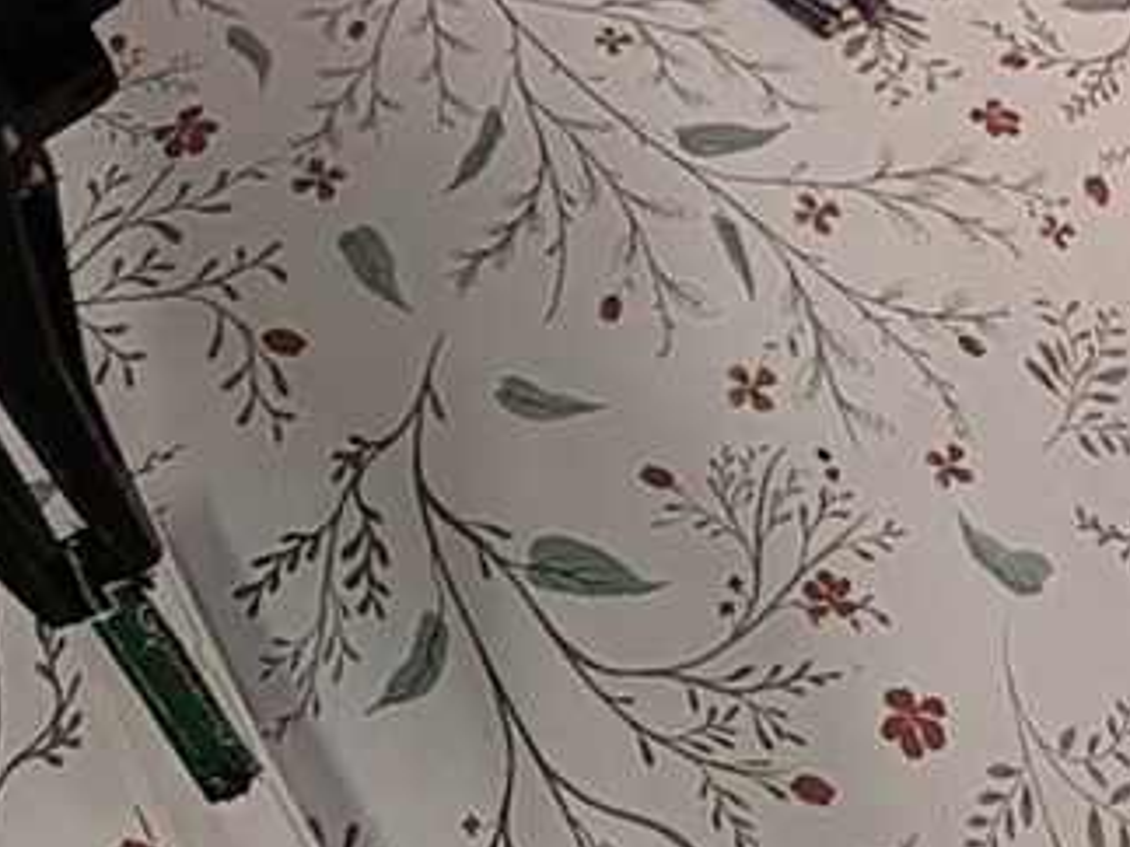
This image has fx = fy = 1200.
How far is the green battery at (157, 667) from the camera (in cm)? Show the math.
Actual span ≈ 3.4 cm
Opposite edges: (109, 594), (240, 793)
Apparent span = √((240 - 109)² + (793 - 594)²) = 238 px
Distance = focal length × actual span / apparent span = 1200 × 3.4 / 238 = 17.1 cm
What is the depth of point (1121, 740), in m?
0.256
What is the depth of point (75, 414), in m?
0.151
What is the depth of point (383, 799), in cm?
24.5
